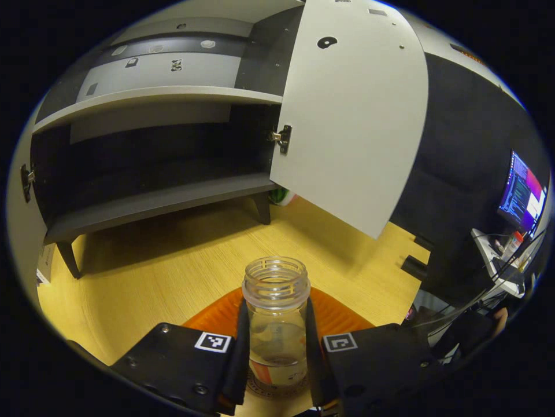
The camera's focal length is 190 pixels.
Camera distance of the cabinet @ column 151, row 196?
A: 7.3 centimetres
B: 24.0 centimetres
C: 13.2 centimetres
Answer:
B: 24.0 centimetres
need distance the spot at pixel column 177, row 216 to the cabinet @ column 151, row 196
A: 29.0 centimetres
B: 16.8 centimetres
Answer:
B: 16.8 centimetres
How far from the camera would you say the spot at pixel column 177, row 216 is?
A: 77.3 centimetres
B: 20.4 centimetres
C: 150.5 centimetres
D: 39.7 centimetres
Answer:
D: 39.7 centimetres
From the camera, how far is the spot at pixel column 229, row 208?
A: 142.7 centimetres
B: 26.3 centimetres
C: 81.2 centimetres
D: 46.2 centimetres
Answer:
D: 46.2 centimetres
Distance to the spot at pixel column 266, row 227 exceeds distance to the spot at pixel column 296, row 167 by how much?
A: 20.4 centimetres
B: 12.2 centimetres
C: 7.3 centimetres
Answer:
B: 12.2 centimetres
